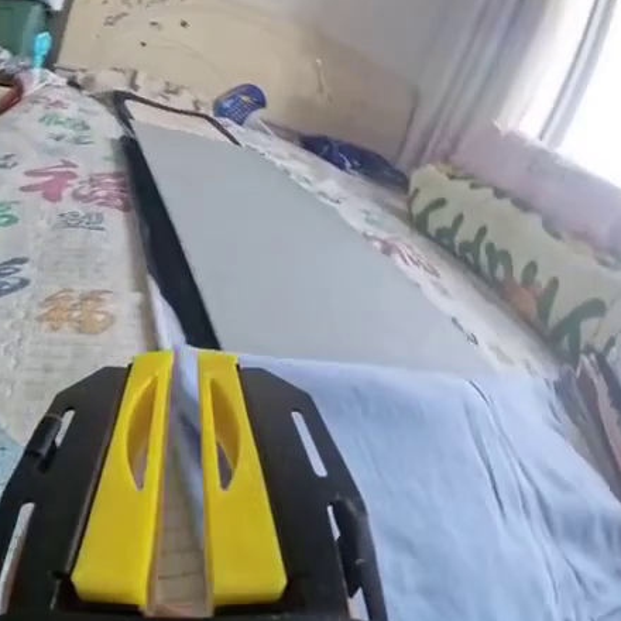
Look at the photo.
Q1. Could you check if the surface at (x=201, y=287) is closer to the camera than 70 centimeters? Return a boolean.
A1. true

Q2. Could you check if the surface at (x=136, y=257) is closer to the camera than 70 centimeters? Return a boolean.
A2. true

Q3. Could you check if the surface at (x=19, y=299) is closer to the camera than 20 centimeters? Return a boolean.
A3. false

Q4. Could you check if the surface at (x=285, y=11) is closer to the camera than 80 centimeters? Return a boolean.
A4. false

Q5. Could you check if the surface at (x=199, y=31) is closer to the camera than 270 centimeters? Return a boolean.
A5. true

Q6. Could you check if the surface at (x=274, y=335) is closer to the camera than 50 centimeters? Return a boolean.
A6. true

